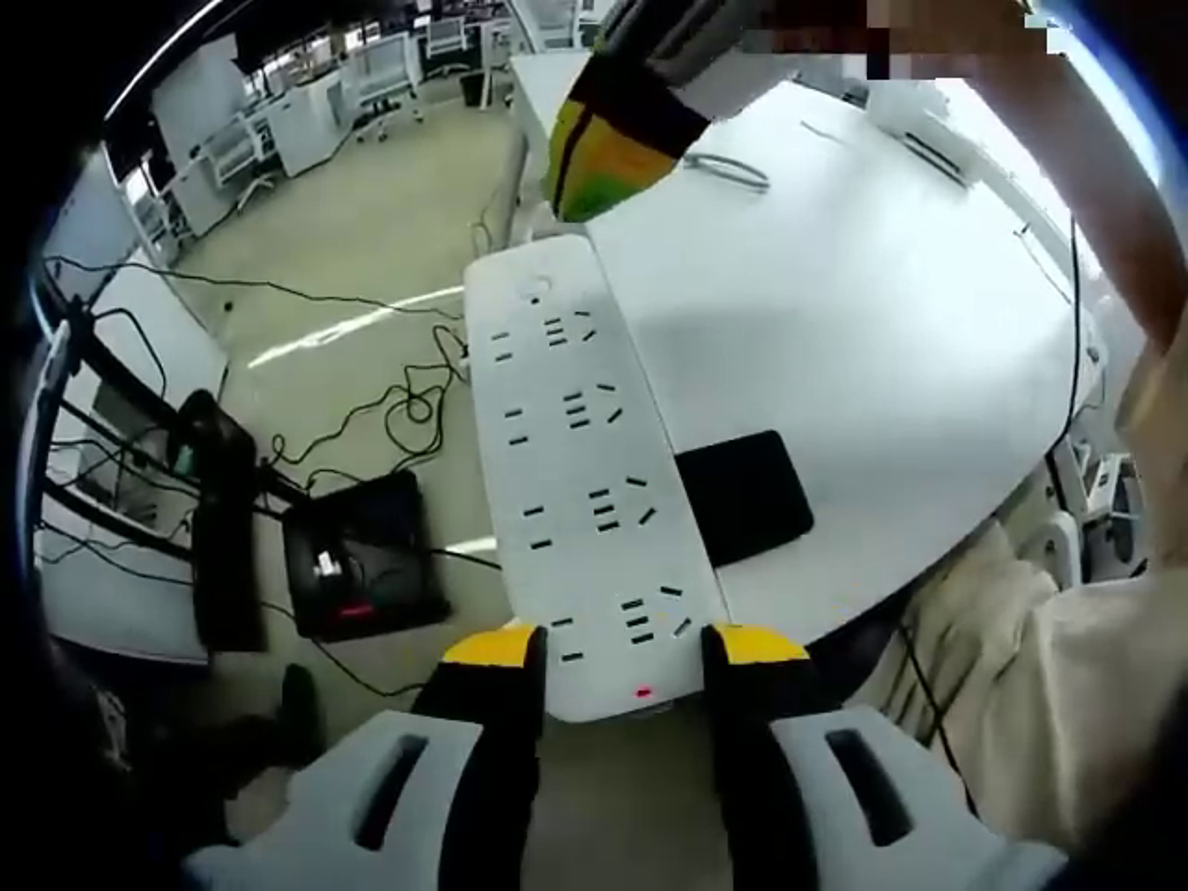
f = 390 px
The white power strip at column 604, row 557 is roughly 2.8 inches across.
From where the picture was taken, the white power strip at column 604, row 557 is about 5.3 inches away.
